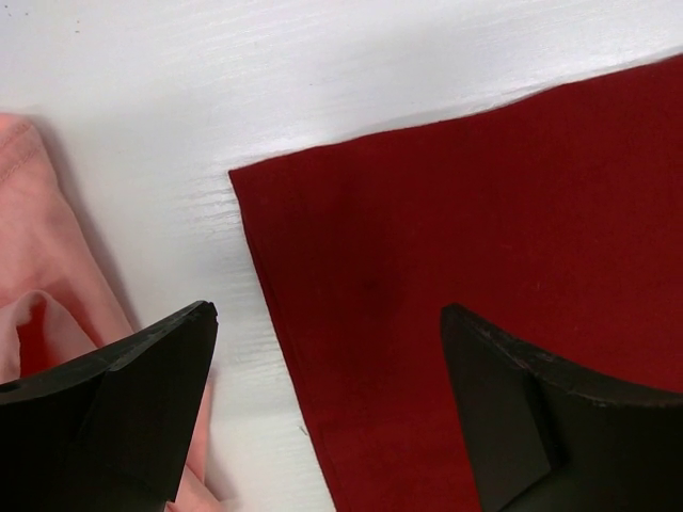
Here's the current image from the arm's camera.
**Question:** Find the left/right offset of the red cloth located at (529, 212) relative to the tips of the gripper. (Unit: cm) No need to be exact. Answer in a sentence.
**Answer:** The left-right offset of the red cloth located at (529, 212) with respect to the end effector is 8 cm right.

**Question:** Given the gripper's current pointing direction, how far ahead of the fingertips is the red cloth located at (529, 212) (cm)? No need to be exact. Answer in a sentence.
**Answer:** In the pointing direction, the distance still to close between the jaws and the red cloth located at (529, 212) is 4 cm.

